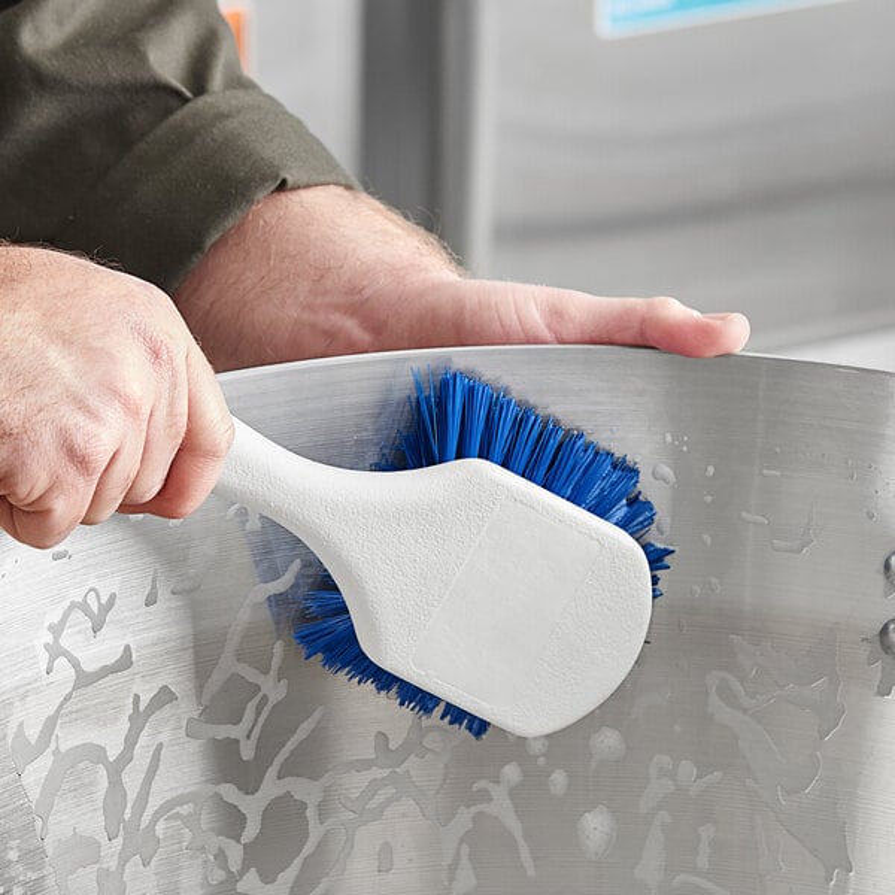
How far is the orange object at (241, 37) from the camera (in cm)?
142.2
